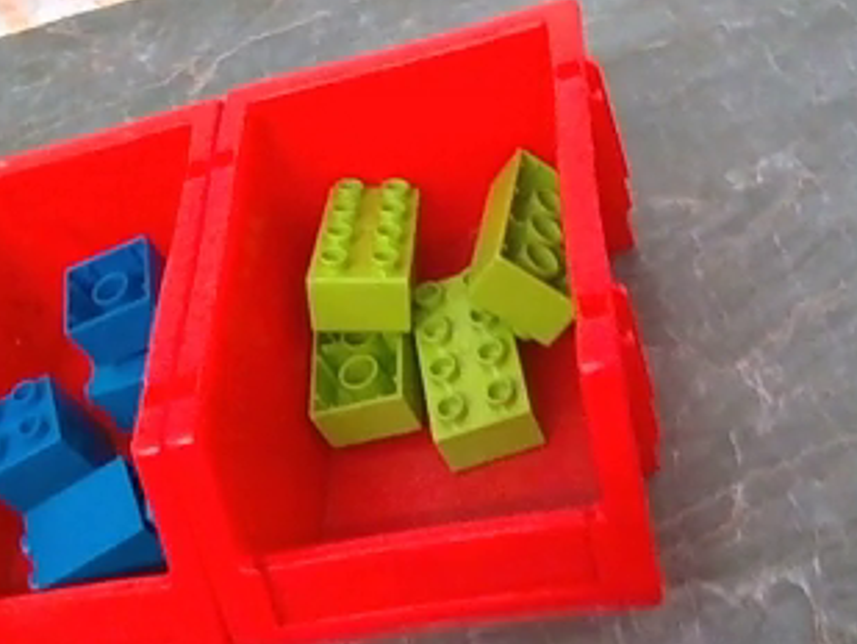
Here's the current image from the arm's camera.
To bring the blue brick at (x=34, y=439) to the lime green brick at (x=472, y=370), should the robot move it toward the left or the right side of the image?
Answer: right
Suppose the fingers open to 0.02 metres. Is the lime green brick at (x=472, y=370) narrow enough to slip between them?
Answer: nope
